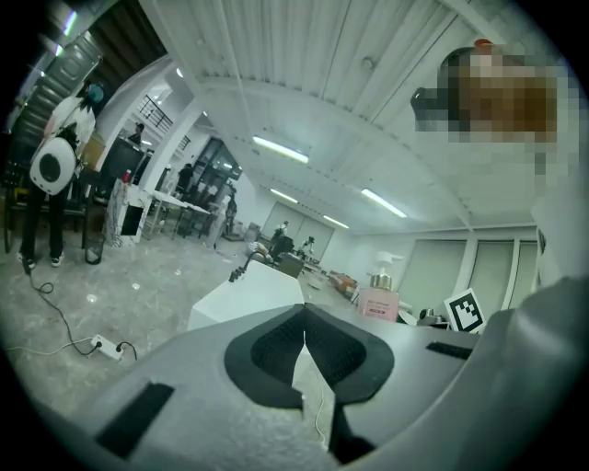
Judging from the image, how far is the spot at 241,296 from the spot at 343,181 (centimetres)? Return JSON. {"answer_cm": 326}
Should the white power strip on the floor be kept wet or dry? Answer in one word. Dry
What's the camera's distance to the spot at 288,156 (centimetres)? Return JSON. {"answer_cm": 320}
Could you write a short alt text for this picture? A tilted fisheye view of a large workshop-like room with a ridged white ceiling, strip lights and a grey gripper in the foreground.
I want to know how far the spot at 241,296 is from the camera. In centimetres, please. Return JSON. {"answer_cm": 92}
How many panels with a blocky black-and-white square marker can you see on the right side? There is one panel with that kind of marker.
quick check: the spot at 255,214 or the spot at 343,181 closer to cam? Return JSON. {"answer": "spot at 343,181"}
